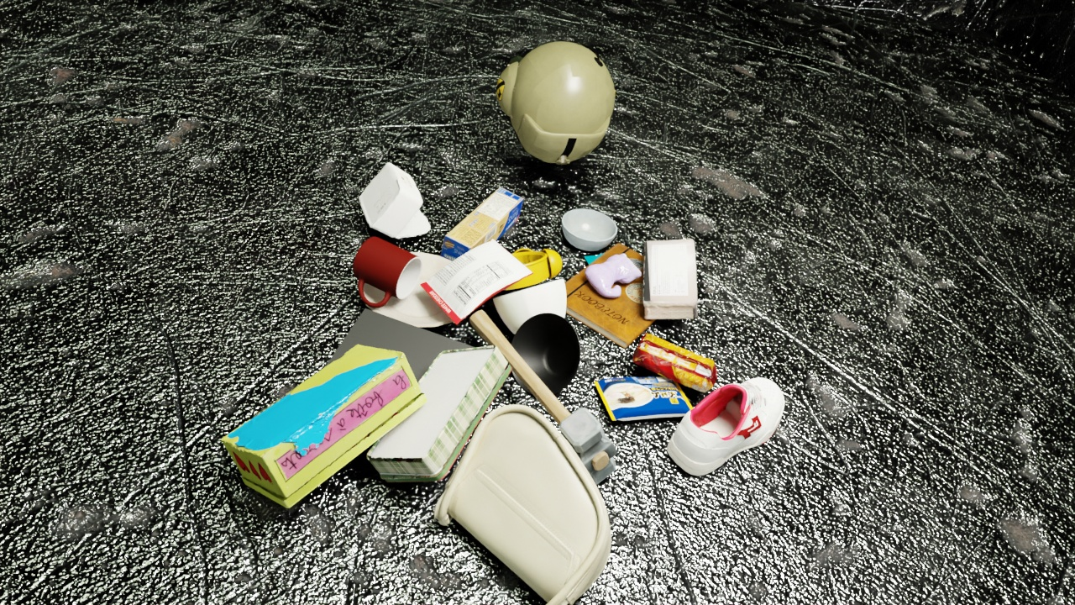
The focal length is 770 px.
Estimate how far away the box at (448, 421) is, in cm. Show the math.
Edge pixels: (491, 346), (393, 482)
Physical size across the line of sight ≈ 21.8 cm
Size in pixels = √((491 − 393)² + (482 − 346)²) = 168 px
Depth = focal length × physical size / size in pixels = 770 × 21.8 / 168 = 99.9 cm
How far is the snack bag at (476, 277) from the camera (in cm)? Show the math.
Edge pixels: (437, 305), (511, 254)
Physical size across the line of sight ≈ 14.2 cm
Size in pixels = √((511 − 437)² + (305 − 254)²) = 90 px
Depth = focal length × physical size / size in pixels = 770 × 14.2 / 90 = 121.5 cm
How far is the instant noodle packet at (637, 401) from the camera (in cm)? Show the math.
Edge pixels: (602, 402), (687, 397)
Physical size across the line of sight ≈ 12.8 cm
Size in pixels = √((687 − 602)² + (402 − 397)²) = 85 px
Depth = focal length × physical size / size in pixels = 770 × 12.8 / 85 = 116.0 cm
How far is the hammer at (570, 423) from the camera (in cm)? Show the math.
Edge pixels: (480, 310), (609, 474)
Physical size across the line of sight ≈ 29.6 cm
Size in pixels = √((609 − 480)² + (474 − 310)²) = 209 px
Depth = focal length × physical size / size in pixels = 770 × 29.6 / 209 = 109.1 cm
